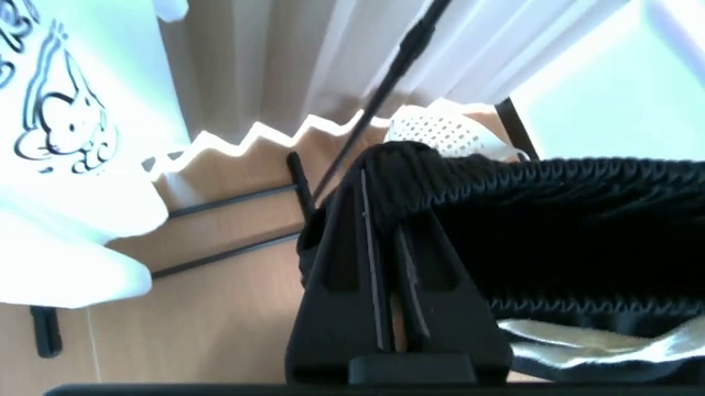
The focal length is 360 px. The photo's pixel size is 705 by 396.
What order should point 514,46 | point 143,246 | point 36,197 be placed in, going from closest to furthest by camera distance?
point 36,197 → point 143,246 → point 514,46

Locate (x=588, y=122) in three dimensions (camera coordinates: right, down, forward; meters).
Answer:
(0.844, -0.266, 1.289)

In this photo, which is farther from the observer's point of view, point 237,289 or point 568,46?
point 568,46

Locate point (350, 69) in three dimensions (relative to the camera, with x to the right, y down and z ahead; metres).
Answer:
(-0.010, -0.369, 1.043)

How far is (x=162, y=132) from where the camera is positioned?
0.722 meters

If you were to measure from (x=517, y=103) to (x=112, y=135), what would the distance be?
154.1cm

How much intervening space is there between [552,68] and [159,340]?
164.3cm

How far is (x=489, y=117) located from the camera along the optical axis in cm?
163.8

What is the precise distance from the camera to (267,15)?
30.03 inches

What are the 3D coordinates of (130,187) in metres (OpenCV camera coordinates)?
(-0.357, -0.014, 0.565)

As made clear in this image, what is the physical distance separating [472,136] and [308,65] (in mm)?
602

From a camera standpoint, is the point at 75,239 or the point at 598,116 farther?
the point at 598,116

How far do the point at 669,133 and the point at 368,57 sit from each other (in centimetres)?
93.2

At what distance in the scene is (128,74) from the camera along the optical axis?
52.5 cm

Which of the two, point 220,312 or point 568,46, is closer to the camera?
point 220,312

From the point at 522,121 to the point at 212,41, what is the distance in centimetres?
130.3

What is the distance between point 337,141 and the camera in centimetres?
133.5

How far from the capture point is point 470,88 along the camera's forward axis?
4.653ft

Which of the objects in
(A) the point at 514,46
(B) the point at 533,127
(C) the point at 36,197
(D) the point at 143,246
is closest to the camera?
(C) the point at 36,197

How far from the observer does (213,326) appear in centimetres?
100.0

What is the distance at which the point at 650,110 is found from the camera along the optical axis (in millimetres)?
1115

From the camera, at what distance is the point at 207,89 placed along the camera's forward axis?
0.892 metres

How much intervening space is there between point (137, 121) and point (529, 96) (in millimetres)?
1453
